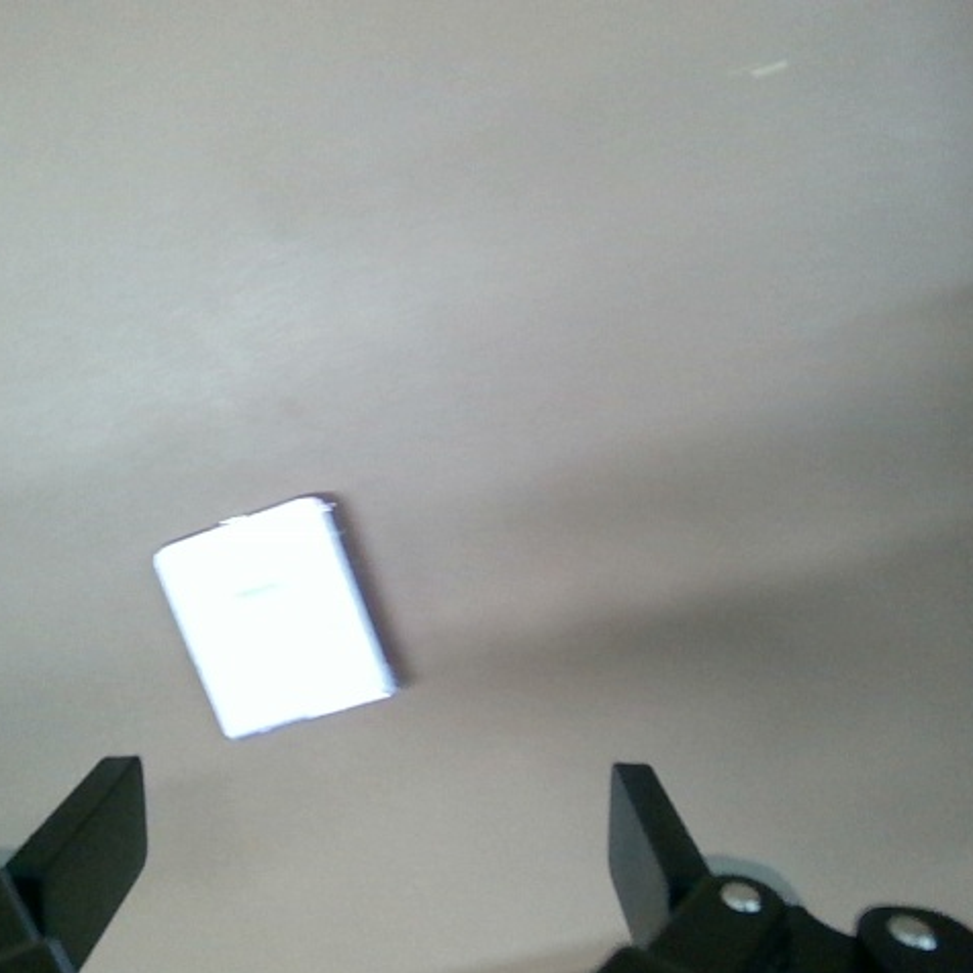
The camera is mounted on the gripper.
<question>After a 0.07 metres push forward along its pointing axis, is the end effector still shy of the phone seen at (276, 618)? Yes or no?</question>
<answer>yes</answer>
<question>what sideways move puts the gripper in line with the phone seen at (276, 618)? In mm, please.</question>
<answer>54 millimetres left</answer>
